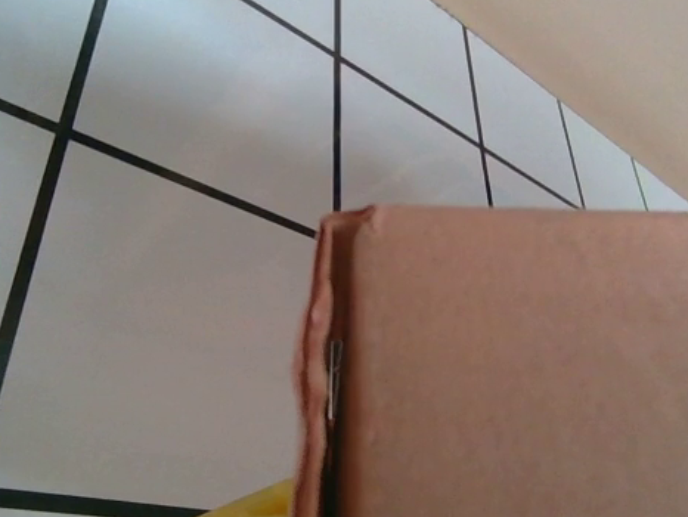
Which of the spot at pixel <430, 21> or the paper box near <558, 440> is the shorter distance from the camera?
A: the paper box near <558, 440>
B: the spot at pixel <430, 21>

A

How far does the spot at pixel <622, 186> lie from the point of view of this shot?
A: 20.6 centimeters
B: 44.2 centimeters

B

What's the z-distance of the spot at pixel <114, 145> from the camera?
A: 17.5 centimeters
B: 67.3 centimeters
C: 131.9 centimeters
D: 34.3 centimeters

A

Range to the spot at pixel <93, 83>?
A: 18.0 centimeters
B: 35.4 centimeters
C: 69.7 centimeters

A

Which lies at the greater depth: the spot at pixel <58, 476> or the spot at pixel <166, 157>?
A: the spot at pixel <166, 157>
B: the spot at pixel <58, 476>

A

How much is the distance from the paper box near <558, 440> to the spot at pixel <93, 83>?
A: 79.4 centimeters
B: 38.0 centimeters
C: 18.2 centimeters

C

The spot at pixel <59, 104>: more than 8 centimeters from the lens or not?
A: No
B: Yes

B

